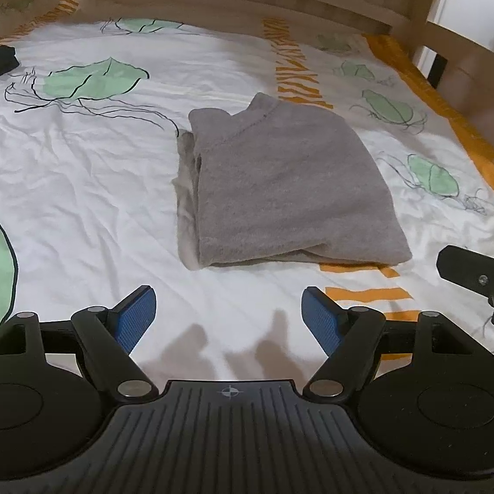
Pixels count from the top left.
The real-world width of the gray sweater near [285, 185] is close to 23.3 cm.
